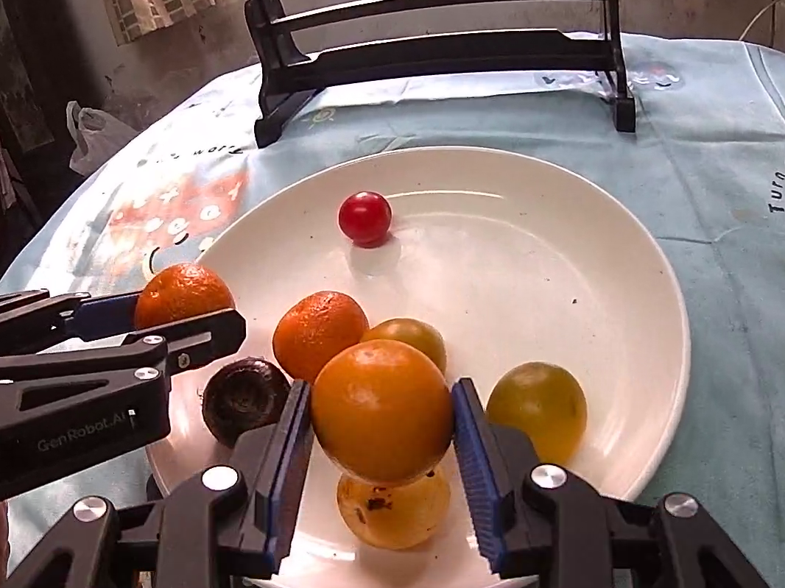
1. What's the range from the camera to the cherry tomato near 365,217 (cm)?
About 25.8 centimeters.
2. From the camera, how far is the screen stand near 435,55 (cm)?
About 39.6 centimeters.
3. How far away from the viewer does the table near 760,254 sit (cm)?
About 19.1 centimeters.
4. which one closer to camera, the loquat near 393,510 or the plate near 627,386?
The loquat.
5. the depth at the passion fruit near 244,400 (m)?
About 0.185 meters.
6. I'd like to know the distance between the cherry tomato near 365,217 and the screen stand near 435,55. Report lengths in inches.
About 9.2 inches.
